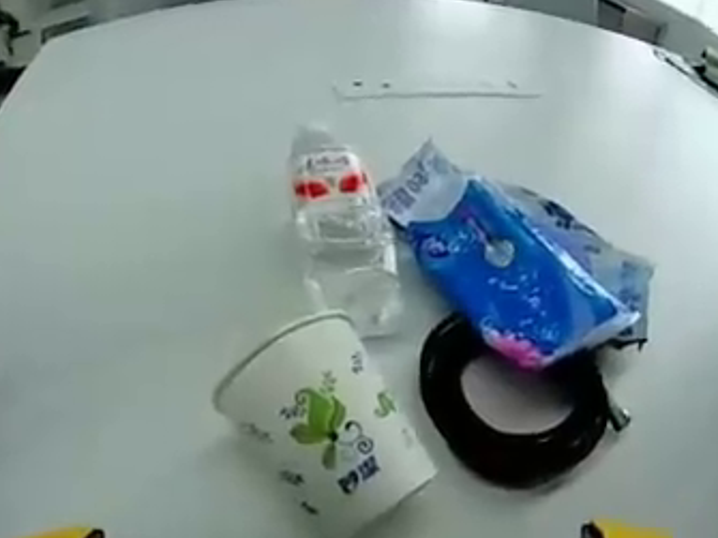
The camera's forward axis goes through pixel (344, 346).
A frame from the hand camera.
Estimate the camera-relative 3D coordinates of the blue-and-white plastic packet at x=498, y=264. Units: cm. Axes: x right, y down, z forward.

(9.1, -4.2, 25.7)

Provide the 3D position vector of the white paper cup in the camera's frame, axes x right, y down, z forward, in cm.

(-1.3, 2.5, 16.7)

